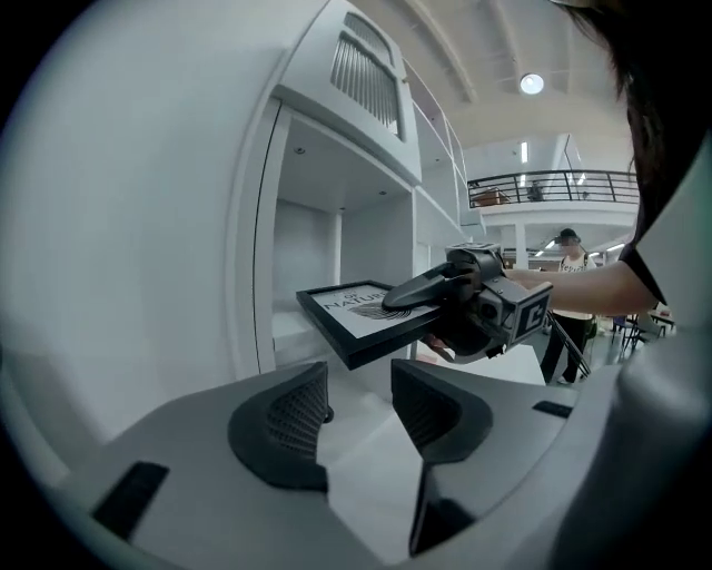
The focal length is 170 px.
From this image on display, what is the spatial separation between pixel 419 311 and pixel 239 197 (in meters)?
0.202

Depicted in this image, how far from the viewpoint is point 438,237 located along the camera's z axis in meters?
0.735

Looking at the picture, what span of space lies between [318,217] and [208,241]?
1.189 ft

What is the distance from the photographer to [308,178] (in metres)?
0.270

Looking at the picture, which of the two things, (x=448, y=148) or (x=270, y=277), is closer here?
(x=270, y=277)

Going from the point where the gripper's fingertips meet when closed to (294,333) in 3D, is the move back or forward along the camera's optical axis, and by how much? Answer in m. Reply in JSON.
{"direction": "forward", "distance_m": 0.050}

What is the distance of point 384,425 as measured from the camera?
28.8 cm

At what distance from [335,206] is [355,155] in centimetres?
20.3

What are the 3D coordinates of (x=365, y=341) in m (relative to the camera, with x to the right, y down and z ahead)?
(0.005, 0.049, 0.135)

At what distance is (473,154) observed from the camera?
403.4cm

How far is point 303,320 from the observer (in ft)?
0.667

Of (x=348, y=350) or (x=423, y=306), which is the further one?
(x=423, y=306)

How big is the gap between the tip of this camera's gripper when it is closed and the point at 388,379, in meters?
0.307

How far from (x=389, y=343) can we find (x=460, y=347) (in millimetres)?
95

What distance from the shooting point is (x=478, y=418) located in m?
0.037

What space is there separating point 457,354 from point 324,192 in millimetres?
364

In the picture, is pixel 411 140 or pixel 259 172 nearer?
pixel 259 172

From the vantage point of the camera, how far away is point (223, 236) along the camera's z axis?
11.3cm

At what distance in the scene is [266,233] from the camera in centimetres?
13.0

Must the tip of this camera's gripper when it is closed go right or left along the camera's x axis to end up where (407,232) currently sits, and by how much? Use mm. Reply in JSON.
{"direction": "right", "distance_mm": 91}

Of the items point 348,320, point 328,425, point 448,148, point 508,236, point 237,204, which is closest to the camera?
point 237,204

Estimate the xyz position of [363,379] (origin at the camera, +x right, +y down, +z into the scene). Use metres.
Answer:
(0.011, 0.261, 0.415)

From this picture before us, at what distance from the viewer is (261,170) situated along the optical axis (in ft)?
0.397

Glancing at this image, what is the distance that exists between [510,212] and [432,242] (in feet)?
13.925

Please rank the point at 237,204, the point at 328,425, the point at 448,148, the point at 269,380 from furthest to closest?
the point at 448,148 > the point at 328,425 > the point at 237,204 > the point at 269,380

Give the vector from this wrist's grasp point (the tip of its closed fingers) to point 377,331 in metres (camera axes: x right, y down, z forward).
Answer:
(0.009, -0.009, 0.038)

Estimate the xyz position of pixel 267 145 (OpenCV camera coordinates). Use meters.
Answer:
(-0.086, -0.129, 0.120)
